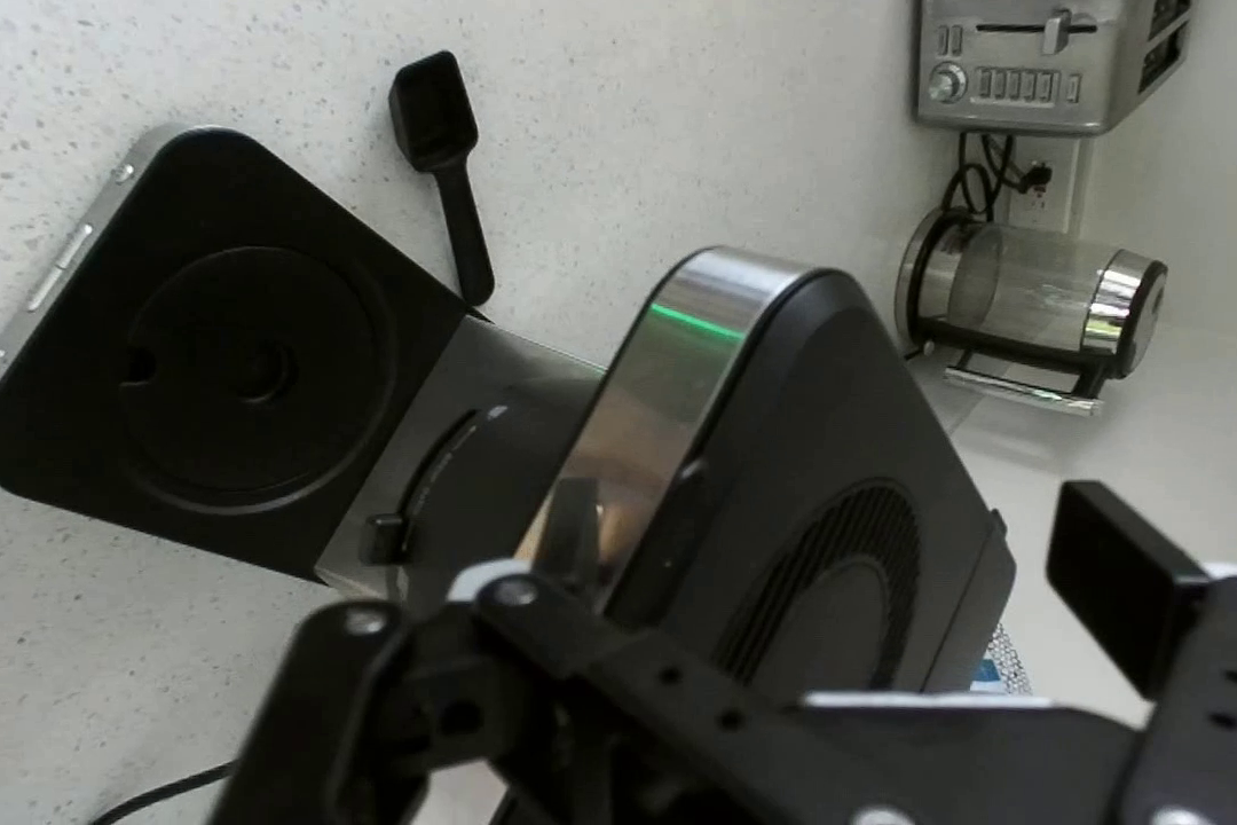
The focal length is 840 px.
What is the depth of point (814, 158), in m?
0.746
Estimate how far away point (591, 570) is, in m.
0.141
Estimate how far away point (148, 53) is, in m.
0.341
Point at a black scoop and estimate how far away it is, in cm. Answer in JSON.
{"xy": [439, 125], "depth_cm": 43.5}
